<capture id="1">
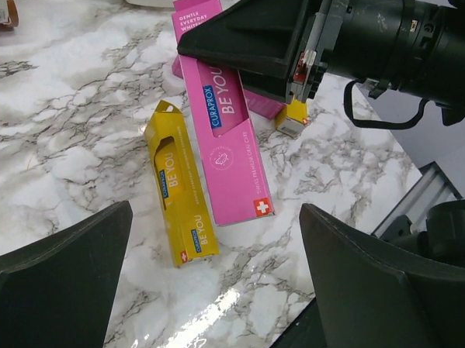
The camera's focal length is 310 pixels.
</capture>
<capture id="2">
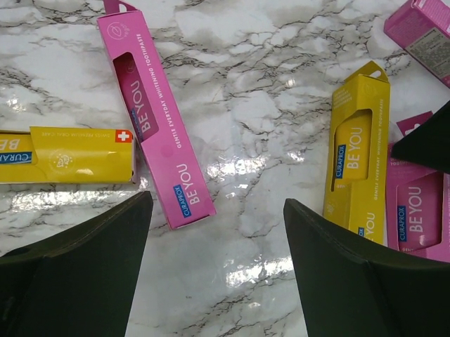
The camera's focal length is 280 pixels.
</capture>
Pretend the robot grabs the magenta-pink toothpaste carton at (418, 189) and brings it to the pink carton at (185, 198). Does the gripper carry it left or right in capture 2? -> left
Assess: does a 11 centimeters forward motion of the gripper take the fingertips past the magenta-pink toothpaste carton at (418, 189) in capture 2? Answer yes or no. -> yes
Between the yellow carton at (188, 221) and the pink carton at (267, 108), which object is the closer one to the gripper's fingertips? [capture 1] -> the yellow carton
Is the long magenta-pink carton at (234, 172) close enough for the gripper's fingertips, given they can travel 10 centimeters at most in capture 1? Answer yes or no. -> yes
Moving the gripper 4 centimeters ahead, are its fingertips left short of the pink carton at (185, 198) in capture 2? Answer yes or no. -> no
